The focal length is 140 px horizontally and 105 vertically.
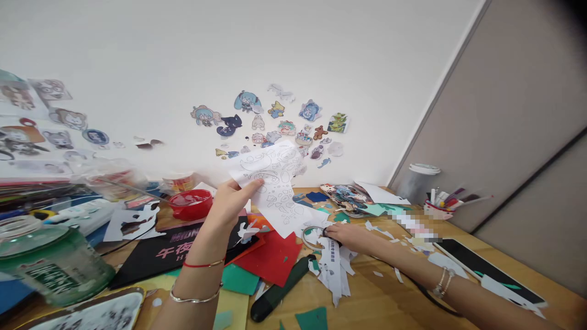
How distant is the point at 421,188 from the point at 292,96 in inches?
28.12

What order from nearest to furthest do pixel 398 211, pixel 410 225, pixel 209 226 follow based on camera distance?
pixel 209 226, pixel 410 225, pixel 398 211

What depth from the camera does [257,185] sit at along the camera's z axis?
0.844 ft

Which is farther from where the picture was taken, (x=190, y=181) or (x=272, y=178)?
(x=190, y=181)

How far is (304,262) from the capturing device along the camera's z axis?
32.1cm

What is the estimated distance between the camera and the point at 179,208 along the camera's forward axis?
39.9cm

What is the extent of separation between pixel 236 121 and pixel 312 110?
0.281 m

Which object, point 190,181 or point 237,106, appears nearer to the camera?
point 237,106

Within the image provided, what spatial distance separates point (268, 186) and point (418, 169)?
0.643 meters

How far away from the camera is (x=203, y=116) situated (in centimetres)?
48.6

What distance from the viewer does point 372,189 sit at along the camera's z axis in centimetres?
66.3

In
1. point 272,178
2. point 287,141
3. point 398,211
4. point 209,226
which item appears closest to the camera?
point 209,226

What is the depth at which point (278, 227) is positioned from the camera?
25.4 centimetres

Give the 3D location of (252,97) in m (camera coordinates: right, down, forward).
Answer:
(-0.138, -0.300, 0.481)

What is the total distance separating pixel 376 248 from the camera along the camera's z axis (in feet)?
0.962

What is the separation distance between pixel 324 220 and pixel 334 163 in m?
0.333

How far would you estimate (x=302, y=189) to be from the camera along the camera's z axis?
698 millimetres

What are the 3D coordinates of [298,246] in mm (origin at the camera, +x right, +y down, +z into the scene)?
(12, 277, 373)

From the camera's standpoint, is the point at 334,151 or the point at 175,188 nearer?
the point at 175,188

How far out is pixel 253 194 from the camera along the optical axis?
0.862 feet

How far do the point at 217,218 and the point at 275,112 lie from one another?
0.472 meters

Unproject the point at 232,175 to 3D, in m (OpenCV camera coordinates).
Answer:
(-0.107, 0.024, 0.254)

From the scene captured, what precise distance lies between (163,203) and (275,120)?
1.751 ft
